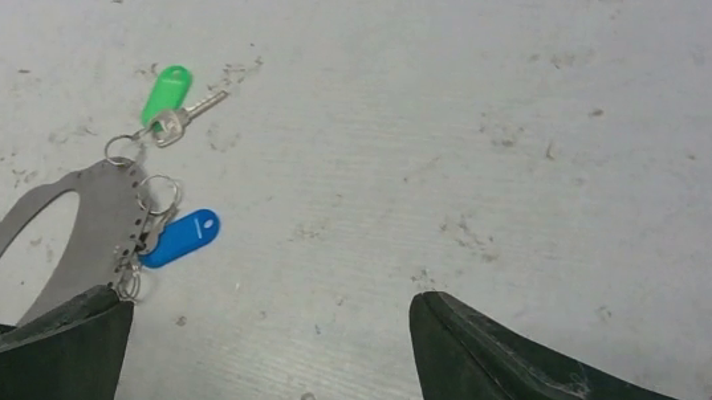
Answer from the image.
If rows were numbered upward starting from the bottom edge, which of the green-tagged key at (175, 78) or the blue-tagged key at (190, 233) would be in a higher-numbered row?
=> the green-tagged key
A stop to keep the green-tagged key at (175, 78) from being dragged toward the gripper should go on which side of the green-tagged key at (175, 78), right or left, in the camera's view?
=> right
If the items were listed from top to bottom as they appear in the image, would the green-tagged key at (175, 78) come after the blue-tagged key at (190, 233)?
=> no
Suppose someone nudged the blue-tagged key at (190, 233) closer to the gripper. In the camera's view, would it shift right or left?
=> right
